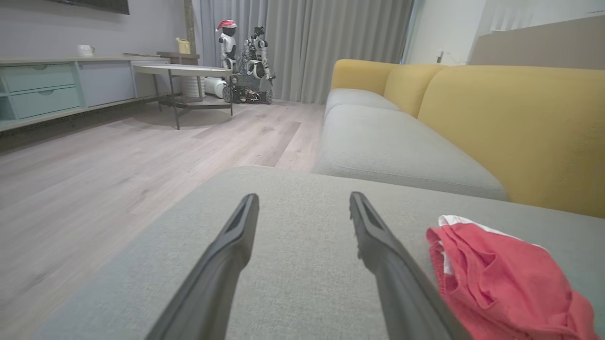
(1) Say whether the spot at (225, 242) sits closer to the lens than the spot at (283, 110) does.
Solution: Yes.
(2) Between the spot at (527, 190) and the spot at (222, 95), which is nearer the lens?
Solution: The spot at (527, 190).
(3) closer one? the spot at (418, 107) / the spot at (211, 280)
Solution: The spot at (211, 280).
(4) Distance from the spot at (527, 190) to the spot at (211, 280)?
Solution: About 0.88 m.
(5) Depth to the spot at (99, 131), please.
Solution: About 1.70 m.
